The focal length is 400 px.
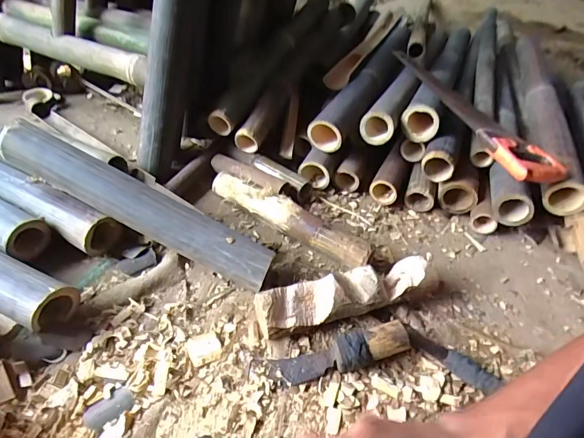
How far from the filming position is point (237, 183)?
0.777m

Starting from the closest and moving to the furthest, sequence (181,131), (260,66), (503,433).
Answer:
(503,433) → (181,131) → (260,66)

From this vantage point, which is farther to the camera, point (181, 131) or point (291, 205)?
point (181, 131)

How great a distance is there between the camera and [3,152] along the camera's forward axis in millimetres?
636

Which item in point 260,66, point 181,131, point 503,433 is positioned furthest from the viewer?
point 260,66

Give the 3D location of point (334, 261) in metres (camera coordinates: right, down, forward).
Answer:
(0.078, 0.078, 0.723)

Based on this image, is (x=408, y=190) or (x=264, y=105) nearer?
(x=408, y=190)

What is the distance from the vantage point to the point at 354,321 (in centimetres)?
62.2

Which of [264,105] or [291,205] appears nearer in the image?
[291,205]

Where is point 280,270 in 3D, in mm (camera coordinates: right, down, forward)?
(-20, 89, 683)

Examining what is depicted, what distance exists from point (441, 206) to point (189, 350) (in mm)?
574

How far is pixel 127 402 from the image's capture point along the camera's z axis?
503 millimetres

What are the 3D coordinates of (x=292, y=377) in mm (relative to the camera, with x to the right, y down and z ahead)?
(1, 219, 546)

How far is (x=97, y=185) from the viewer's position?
2.071 ft

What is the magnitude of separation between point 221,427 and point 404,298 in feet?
1.078

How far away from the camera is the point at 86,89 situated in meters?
1.155

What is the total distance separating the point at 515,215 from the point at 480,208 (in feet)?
0.204

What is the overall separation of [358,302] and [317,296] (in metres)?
0.064

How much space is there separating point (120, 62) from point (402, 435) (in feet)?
2.715

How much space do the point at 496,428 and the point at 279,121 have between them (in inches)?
33.78

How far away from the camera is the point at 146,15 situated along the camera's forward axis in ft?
3.085

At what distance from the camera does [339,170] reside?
0.855m

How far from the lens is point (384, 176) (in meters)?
0.833
